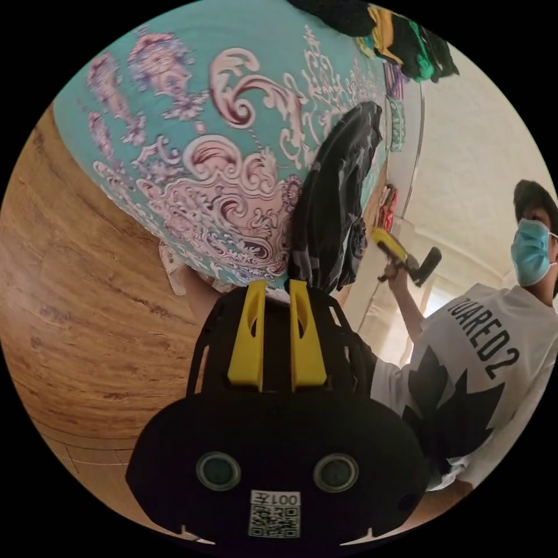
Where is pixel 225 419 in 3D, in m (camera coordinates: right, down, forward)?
(-0.019, 0.045, 0.042)

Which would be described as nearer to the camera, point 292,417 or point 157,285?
point 292,417

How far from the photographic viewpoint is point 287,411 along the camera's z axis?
0.045 m

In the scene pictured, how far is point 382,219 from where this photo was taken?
1596mm

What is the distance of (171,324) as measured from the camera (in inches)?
25.24

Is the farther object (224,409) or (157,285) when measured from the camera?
(157,285)

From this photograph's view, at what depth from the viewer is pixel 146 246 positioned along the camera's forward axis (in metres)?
0.461

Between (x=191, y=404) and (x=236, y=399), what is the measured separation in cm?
1.8

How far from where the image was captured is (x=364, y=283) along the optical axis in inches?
69.36

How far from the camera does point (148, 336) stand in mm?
554

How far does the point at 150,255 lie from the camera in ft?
1.594

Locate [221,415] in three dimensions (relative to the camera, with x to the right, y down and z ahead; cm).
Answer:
(-2.1, 4.4, 4.3)

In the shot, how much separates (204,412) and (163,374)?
3.129ft

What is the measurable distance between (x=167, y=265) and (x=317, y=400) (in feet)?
2.182

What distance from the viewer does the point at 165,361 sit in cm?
65.2

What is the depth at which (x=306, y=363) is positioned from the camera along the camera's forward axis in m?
0.068

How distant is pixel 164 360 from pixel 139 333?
0.221m

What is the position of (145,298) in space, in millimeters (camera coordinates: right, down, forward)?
(-536, 53, 512)

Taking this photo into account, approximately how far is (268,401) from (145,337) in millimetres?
790

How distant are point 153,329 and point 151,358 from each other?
0.164 metres
